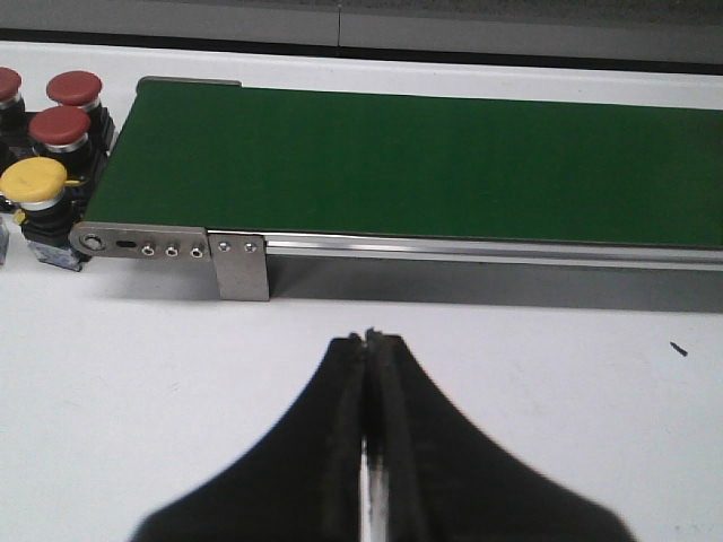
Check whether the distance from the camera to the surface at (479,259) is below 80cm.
yes
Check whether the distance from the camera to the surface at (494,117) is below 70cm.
yes
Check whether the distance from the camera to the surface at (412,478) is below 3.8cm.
no
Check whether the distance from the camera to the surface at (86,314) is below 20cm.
no
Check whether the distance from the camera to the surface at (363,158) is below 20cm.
no
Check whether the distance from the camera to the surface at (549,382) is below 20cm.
no
